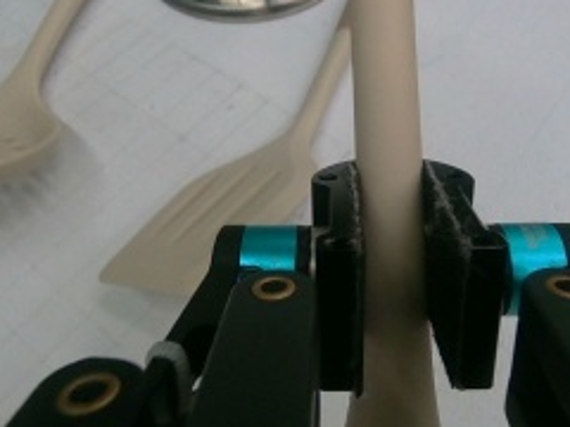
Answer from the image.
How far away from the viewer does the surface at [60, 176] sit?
Roughly 10.9 in
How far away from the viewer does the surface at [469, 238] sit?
Roughly 3.0 in
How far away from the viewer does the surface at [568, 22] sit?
Roughly 12.1 in
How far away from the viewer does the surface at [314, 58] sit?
Roughly 12.1 in
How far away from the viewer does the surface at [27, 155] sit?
Roughly 9.2 in
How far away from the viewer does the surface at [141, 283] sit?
Roughly 7.7 in
